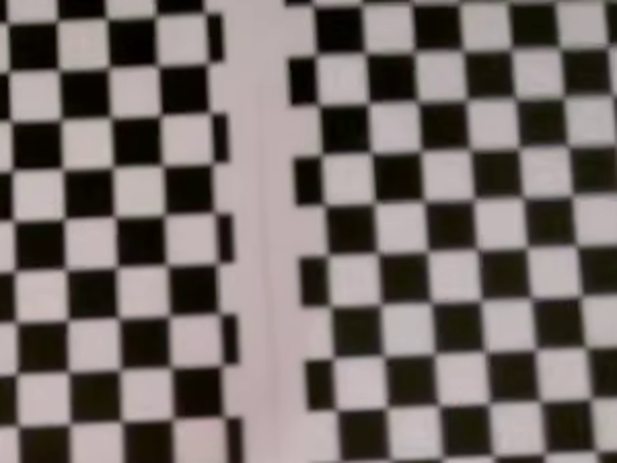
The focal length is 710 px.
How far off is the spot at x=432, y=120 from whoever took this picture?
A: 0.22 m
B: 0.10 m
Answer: B
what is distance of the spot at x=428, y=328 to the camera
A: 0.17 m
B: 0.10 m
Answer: B
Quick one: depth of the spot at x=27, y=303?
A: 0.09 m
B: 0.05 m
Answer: A
